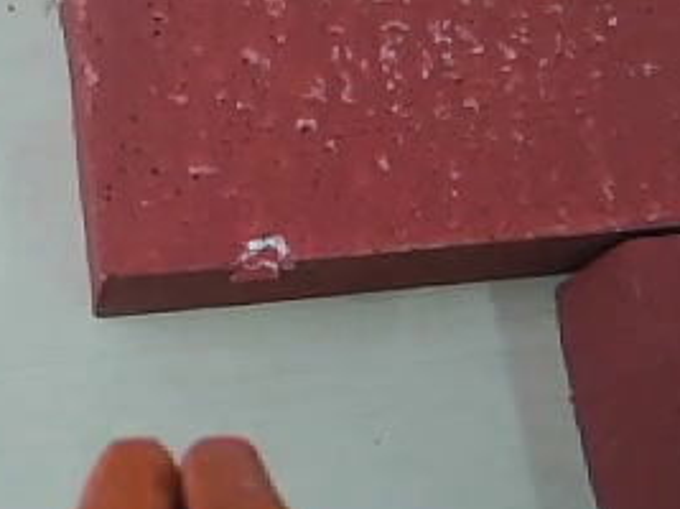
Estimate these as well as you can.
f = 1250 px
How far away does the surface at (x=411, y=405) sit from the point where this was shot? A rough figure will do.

35 centimetres.

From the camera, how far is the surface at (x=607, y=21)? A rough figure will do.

34 centimetres.

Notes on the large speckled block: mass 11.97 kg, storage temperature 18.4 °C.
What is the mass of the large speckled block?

The large speckled block has a mass of 11.97 kg.

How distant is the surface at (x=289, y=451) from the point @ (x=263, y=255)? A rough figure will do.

7 centimetres.

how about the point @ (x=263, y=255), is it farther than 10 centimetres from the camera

Yes.

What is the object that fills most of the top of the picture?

It is a flat, dark red block with a pitted, speckled top, like a brick or paver.

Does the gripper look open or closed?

The gripper looks closed or nearly so, as its two orange fingertips are right next to each other.

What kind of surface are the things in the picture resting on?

A plain, pale grey-white flat surface

